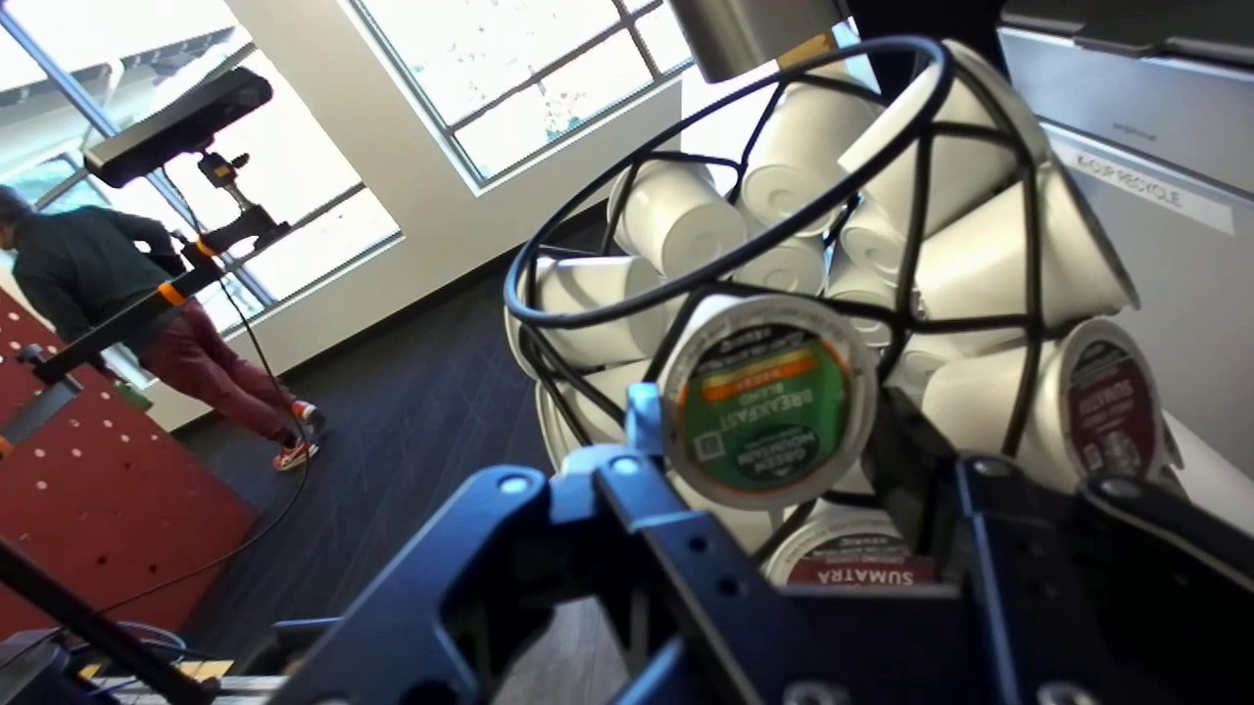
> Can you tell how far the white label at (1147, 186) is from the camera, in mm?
286 millimetres
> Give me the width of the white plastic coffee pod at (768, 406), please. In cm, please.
4.7 centimetres
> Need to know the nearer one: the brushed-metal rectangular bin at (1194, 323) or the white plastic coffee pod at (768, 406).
The white plastic coffee pod
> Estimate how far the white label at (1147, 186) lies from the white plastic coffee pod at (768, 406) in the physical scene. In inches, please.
9.1 inches
